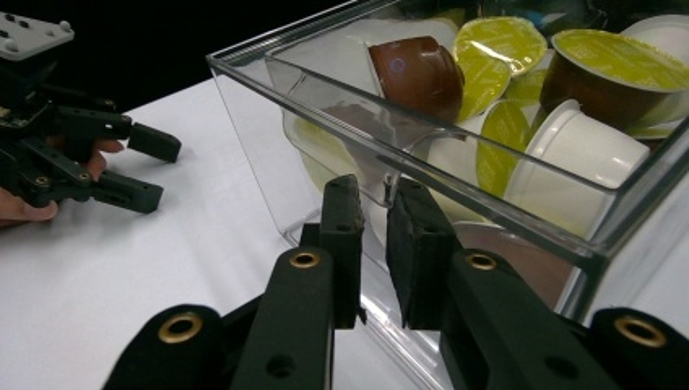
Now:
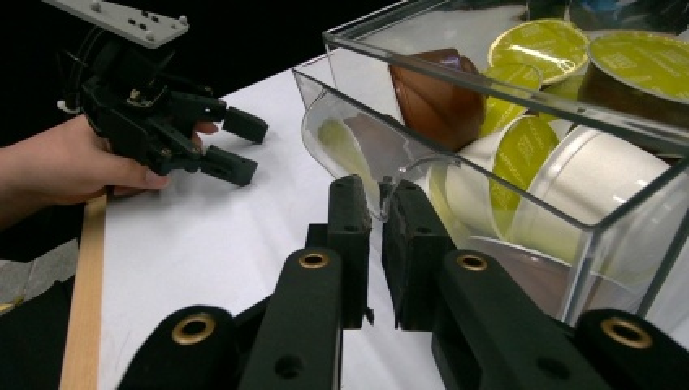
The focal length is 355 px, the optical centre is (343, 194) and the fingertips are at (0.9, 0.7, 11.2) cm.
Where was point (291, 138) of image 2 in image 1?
[208, 157]
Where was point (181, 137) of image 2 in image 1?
[66, 161]
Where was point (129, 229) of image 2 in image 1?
[8, 267]
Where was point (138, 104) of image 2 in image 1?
[8, 124]
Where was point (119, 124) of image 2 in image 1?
out of view
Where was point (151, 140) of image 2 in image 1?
[22, 168]
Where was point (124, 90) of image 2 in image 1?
out of view
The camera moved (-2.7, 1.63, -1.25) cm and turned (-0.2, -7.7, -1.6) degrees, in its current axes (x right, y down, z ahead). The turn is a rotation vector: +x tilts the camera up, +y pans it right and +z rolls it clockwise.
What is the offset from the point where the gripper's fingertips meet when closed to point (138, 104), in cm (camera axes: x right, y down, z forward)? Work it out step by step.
Match in image 1: (8, 124)
Lens distortion: small
With the camera's turn undone = (8, 124) rotated by (0.2, 7.7, 1.6) degrees = (90, 122)
Shift in x = 90 - 138 = -48 px
Pixels from centre = 90 - 343 = -253 px
Depth = (focal length * move right - pixels from centre * move ahead) / shift = (355 * (-2.7) - (-253) * (-1.25)) / (-48) = (-958.5 - 316.25) / (-48) = -1274.75 / (-48) = 26.6 cm
Right of the camera: about -15.5 cm
Down from the camera: about -6.8 cm
From the fingertips = (right, down, depth) - fingertips = (-15.5, -6.8, 26.6) - (0.9, 0.7, 11.2) = (-16.4, -7.5, 15.4) cm
If I closed now, would that point be between the fingertips? no
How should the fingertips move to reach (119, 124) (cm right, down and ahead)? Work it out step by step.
Match in image 1: out of view, so can't triangulate
Depth: about 24.8 cm
Right of the camera: about -15.9 cm
Down from the camera: about -5.0 cm
From the fingertips = (right, down, depth) - fingertips = (-15.9, -5.0, 24.8) - (0.9, 0.7, 11.2) = (-16.8, -5.7, 13.6) cm
If I closed now, would that point be between the fingertips? no
